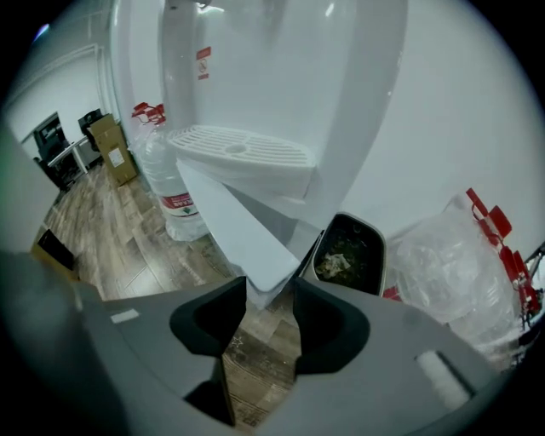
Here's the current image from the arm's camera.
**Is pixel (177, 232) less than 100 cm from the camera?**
Yes.

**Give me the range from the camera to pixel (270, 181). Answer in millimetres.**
About 103 mm.

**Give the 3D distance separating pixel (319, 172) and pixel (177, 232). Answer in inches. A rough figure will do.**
About 25 in.

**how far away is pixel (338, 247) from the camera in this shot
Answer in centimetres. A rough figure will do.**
About 38 cm.

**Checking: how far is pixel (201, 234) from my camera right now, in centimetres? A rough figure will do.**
About 52 cm.

